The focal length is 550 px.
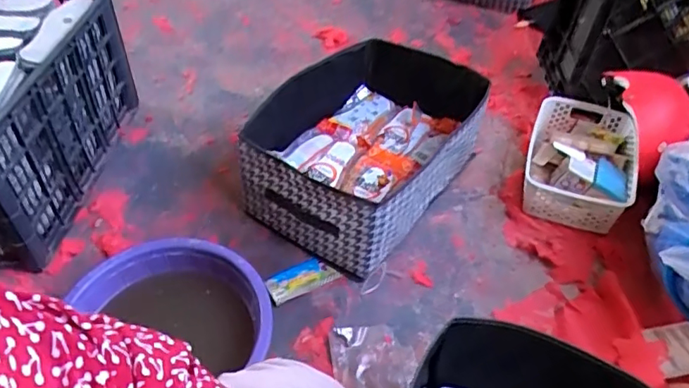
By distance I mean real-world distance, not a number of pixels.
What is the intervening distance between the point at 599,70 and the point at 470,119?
1.393 feet

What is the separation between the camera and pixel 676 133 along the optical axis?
3.347ft

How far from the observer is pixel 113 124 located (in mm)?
1236

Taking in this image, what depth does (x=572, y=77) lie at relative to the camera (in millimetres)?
1202

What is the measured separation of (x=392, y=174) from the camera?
100.1 centimetres

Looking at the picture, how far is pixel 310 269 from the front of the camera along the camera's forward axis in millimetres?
947

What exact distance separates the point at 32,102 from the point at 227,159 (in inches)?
13.87

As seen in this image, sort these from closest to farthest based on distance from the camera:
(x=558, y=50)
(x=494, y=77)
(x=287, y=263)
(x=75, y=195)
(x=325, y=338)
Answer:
1. (x=325, y=338)
2. (x=287, y=263)
3. (x=75, y=195)
4. (x=558, y=50)
5. (x=494, y=77)

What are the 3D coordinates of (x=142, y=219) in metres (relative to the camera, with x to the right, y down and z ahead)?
(-0.417, 0.053, 1.131)

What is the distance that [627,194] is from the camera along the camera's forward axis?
39.51 inches

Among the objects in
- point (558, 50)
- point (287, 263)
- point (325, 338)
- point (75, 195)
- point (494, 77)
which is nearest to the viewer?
point (325, 338)

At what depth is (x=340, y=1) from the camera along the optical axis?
169.8 cm

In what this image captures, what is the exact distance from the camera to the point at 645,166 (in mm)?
1007

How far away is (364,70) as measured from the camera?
1.12 meters

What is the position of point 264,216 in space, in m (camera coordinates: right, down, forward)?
(-0.147, 0.041, 1.004)

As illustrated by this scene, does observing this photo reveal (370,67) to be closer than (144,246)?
No

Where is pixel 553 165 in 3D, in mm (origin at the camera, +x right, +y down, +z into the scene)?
(412, -56, 1079)

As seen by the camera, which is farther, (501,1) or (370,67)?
(501,1)

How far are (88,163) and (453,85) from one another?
748 millimetres

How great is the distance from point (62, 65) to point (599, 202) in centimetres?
101.8

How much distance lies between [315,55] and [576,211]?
76.0cm

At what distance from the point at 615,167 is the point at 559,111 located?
181 millimetres

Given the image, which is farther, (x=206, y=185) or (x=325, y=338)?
(x=206, y=185)
